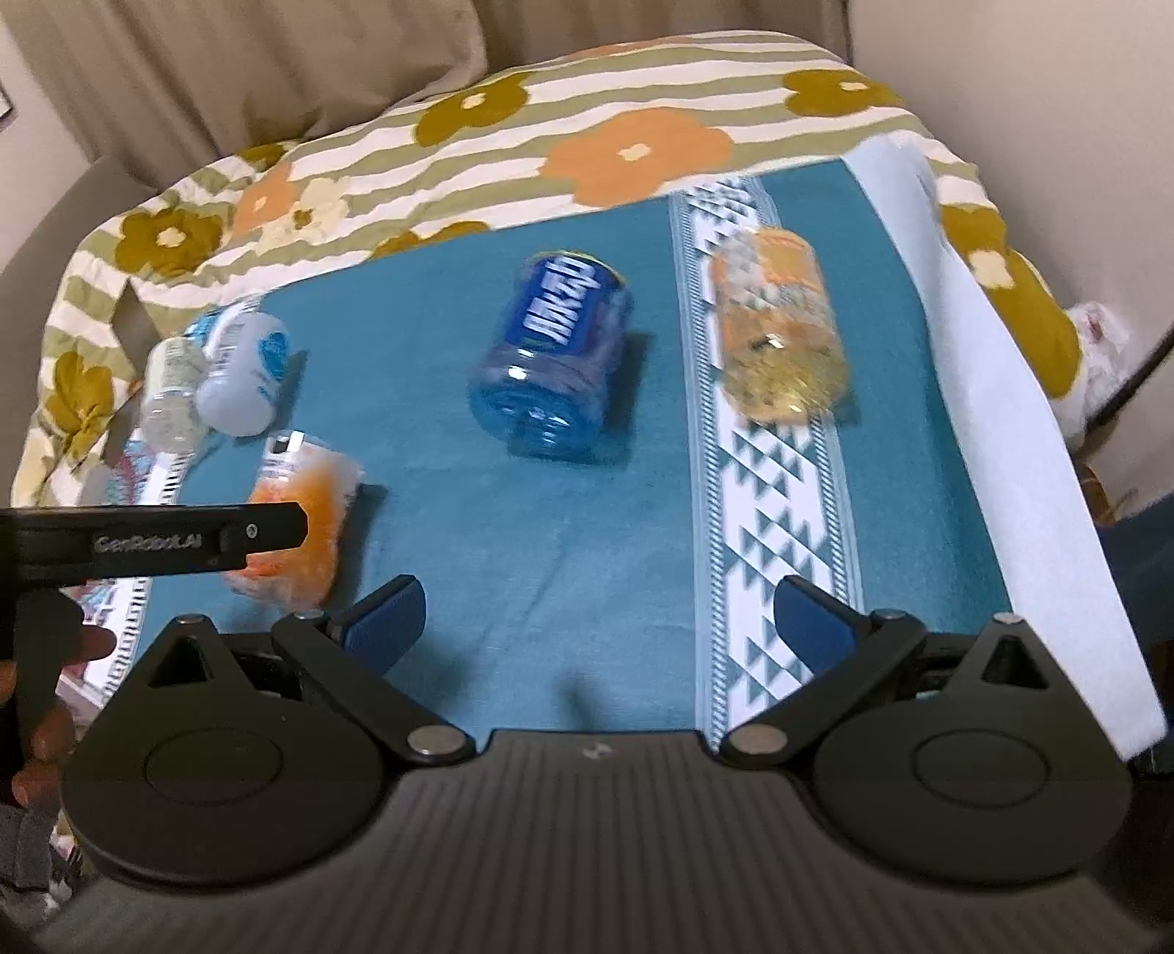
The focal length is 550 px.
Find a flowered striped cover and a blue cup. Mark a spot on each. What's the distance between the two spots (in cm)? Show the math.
Flowered striped cover: at (515, 146), depth: about 83.3 cm
Blue cup: at (555, 361), depth: about 23.6 cm
Gap across the image: about 50.0 cm
Depth gap = 83.3 - 23.6 = 59.7 cm
Distance = sqrt(gap across the image^2 + depth gap^2) = sqrt(50.0^2 + 59.7^2) = 77.9 cm
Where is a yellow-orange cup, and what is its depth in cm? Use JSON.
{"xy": [783, 326], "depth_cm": 21.6}
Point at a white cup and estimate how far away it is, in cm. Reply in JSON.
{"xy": [247, 382], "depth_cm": 31.6}
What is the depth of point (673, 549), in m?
0.24
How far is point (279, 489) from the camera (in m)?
0.24
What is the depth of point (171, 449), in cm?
34.8
